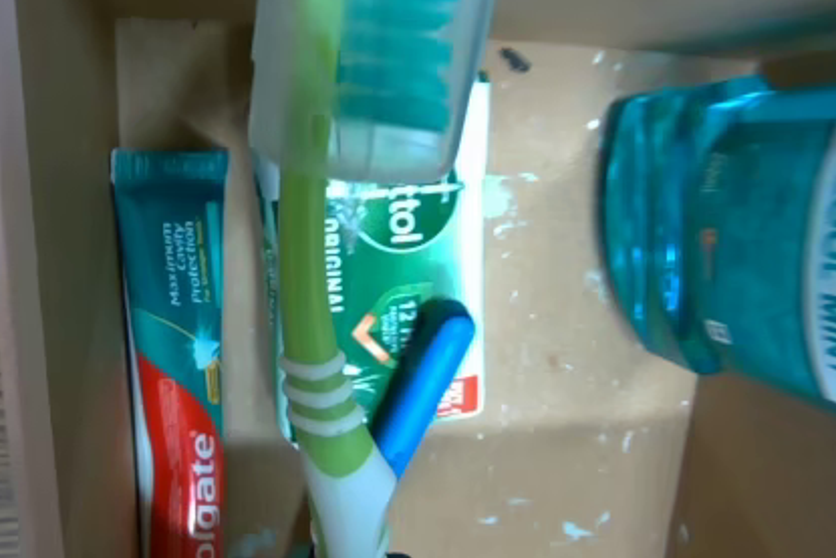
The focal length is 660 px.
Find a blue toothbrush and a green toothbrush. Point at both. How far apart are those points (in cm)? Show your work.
Blue toothbrush: pixel (415, 381), depth ≈ 15.9 cm
Green toothbrush: pixel (311, 331), depth ≈ 7.9 cm
Difference across the image ≈ 2.4 cm
Depth difference = 15.9 - 7.9 = 8.0 cm
Total distance = sqrt(difference across the image^2 + depth difference^2) = sqrt(2.4^2 + 8.0^2) = 8.4 cm
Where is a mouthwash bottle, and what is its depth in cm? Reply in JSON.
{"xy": [794, 250], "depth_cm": 13.5}
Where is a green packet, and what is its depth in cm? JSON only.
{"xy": [403, 250], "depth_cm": 15.8}
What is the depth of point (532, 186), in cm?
18.9
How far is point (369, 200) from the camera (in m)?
0.153
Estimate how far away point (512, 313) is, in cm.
20.0
